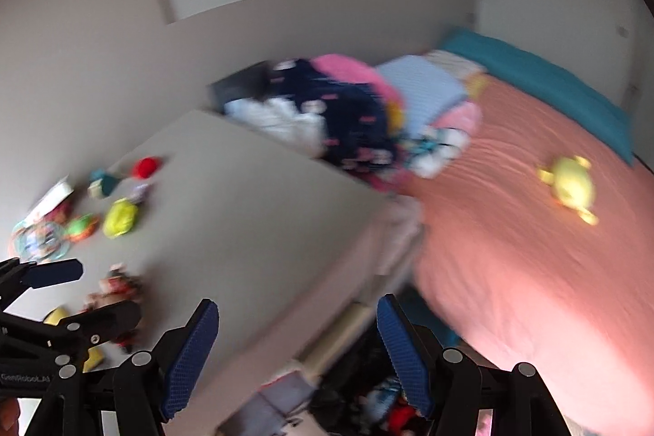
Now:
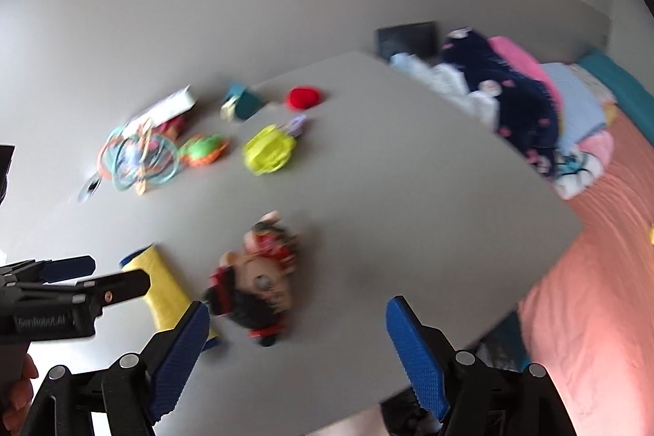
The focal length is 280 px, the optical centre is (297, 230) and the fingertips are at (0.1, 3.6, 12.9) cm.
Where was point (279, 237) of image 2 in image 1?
[122, 278]
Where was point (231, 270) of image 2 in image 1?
[92, 306]
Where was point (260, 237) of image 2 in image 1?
[109, 280]
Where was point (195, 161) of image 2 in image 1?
[75, 237]
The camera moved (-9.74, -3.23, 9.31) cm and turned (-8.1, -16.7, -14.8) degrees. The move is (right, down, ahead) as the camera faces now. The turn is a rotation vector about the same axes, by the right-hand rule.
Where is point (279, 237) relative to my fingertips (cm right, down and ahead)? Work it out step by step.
In image 1: (122, 278)
Lens distortion: too large to triangulate
Depth ~ 20.9 cm
Right of the camera = (x - centre x) * depth / focal length = (279 - 297) * 20.9 / 280 = -1.3 cm
Down from the camera = (y - centre y) * depth / focal length = (237 - 230) * 20.9 / 280 = 0.5 cm
Offset = (right, down, depth) - fingertips = (-1.3, 0.5, 20.9) - (0.1, 3.6, 12.9) = (-1.4, -3.1, 8.0) cm
Between the fingers? no
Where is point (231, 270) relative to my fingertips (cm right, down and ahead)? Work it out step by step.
In image 1: (92, 306)
Lens distortion: too large to triangulate
Depth ~ 18.3 cm
Right of the camera = (x - centre x) * depth / focal length = (231 - 297) * 18.3 / 280 = -4.3 cm
Down from the camera = (y - centre y) * depth / focal length = (270 - 230) * 18.3 / 280 = 2.6 cm
Offset = (right, down, depth) - fingertips = (-4.3, 2.6, 18.3) - (0.1, 3.6, 12.9) = (-4.4, -1.0, 5.4) cm
Between the fingers? no
